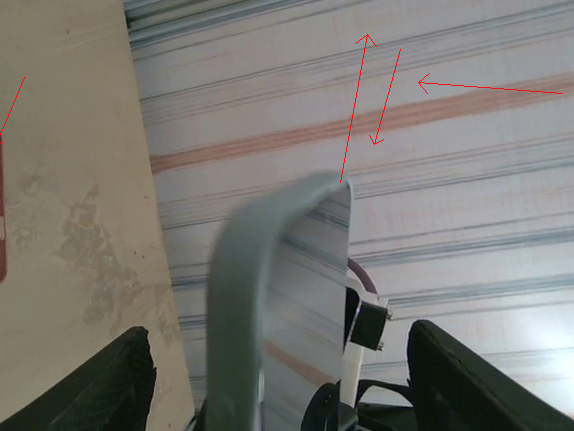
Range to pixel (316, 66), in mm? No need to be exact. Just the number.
681

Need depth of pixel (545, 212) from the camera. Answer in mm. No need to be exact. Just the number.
652

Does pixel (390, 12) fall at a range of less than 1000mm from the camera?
Yes.

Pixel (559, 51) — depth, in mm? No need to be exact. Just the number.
622

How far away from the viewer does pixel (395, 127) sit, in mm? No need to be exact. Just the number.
673

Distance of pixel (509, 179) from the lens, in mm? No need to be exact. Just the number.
655

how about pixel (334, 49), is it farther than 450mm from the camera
Yes.

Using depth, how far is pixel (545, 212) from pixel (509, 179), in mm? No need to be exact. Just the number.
75

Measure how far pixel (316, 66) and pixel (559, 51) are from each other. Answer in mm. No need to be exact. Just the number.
366

